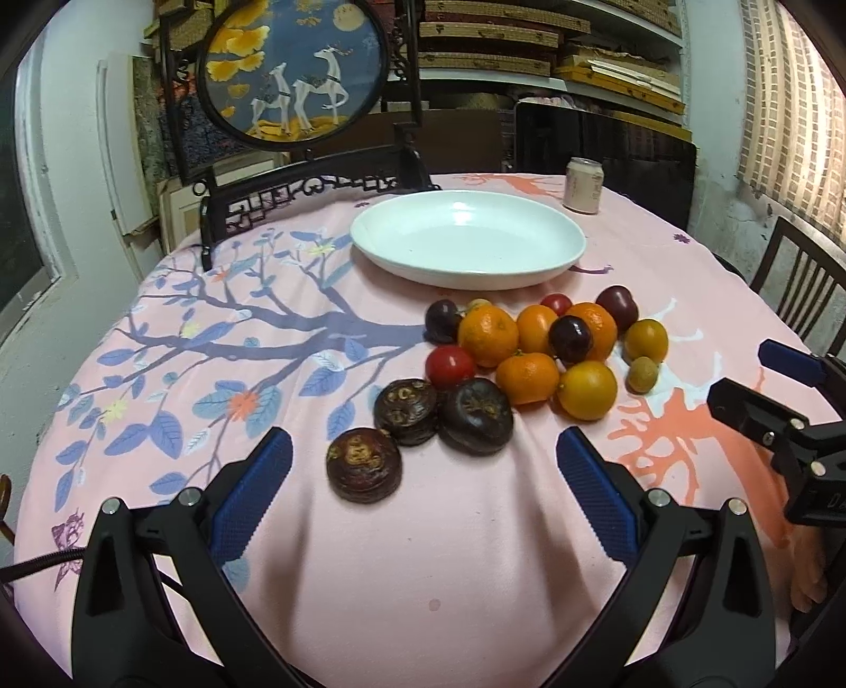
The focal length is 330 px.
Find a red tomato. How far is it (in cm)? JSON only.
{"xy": [450, 364], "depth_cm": 19.2}
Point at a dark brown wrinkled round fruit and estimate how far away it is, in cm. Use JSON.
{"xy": [362, 459], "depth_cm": 14.9}
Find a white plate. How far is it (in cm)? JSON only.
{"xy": [450, 240], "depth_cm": 36.7}
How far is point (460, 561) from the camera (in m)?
0.123
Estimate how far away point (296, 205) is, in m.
0.529
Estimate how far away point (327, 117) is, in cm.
40.8
